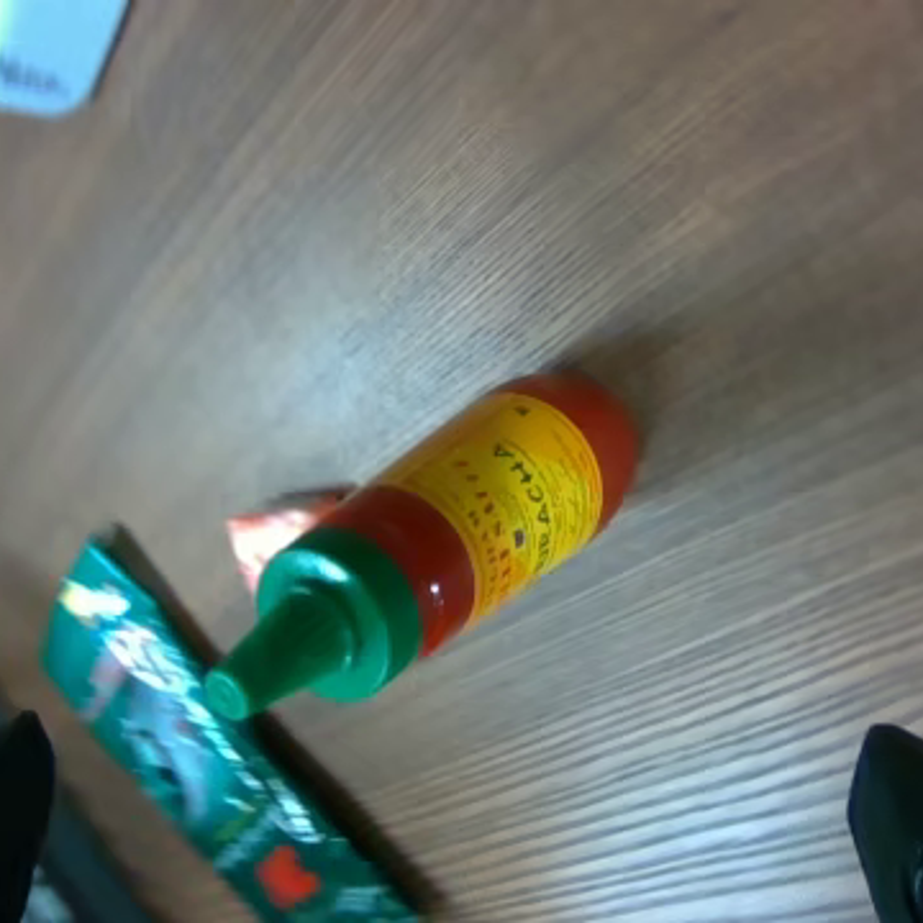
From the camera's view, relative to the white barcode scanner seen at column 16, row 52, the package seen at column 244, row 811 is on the right.
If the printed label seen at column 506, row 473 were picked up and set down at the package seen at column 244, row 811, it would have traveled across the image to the left.
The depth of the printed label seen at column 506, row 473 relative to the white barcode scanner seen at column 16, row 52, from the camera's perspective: closer.
